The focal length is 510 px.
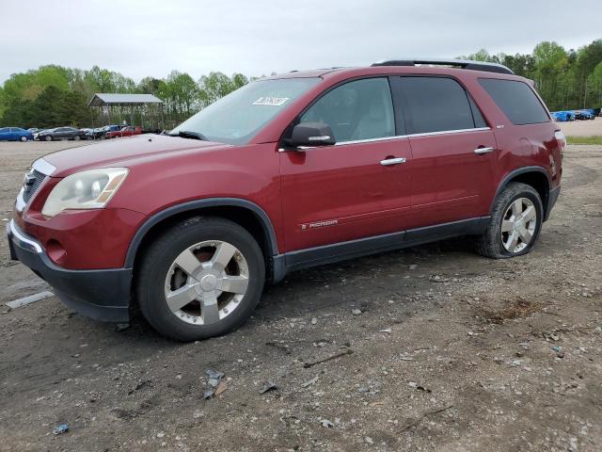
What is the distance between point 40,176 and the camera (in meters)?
3.35

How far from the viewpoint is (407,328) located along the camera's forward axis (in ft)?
11.8

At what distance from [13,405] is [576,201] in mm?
8388

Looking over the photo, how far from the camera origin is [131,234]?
10.0ft

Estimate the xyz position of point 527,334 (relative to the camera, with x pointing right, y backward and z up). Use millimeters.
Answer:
(1532, -3455, -736)

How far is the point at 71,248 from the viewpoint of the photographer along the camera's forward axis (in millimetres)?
3006

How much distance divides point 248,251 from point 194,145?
84 cm

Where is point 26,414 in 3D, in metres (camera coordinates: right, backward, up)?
(-1.43, -2.67, -0.99)

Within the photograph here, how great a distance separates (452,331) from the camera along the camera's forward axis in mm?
3527

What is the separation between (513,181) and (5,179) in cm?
1178

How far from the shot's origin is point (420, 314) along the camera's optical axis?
383 cm

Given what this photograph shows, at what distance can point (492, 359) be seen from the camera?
123 inches

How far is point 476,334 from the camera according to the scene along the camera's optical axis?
3477mm

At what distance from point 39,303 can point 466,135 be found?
3936 mm

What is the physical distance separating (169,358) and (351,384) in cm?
117

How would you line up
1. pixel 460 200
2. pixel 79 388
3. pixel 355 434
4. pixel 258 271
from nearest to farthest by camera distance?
pixel 355 434, pixel 79 388, pixel 258 271, pixel 460 200

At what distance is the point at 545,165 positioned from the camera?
525cm

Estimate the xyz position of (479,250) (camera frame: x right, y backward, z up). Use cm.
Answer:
(182, -521, -25)

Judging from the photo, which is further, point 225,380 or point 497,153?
point 497,153

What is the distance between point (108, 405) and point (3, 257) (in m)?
3.63

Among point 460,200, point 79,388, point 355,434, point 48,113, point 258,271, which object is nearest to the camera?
point 355,434

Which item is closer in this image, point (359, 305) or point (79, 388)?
point (79, 388)
